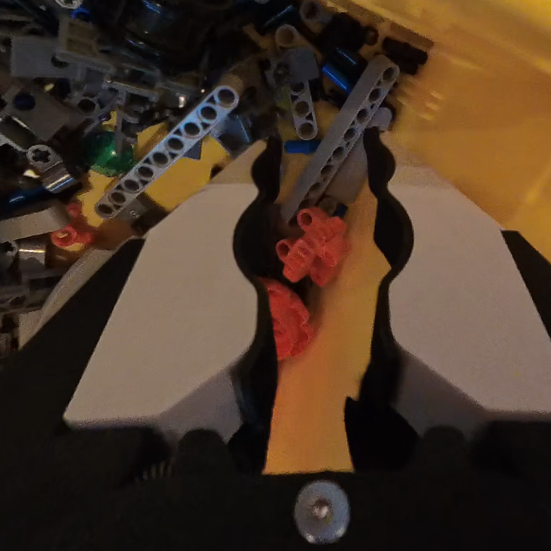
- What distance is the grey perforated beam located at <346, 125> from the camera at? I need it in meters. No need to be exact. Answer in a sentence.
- Relative to the camera, the grey perforated beam located at <346, 125> sits at a depth of 0.15 m.
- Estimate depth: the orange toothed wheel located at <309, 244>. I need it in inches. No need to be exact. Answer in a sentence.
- Looking through the camera, the orange toothed wheel located at <309, 244> is about 7 in away.
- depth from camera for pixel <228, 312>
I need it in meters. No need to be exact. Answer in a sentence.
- Pixel <228, 312> lies at roughly 0.08 m from the camera.
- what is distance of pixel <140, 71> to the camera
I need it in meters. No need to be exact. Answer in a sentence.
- Relative to the camera, pixel <140, 71> sits at a depth of 0.12 m.
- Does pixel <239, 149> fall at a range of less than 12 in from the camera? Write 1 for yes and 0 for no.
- 1
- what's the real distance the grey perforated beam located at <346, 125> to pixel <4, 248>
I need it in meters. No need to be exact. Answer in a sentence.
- The segment joining the grey perforated beam located at <346, 125> and pixel <4, 248> has a length of 0.12 m.
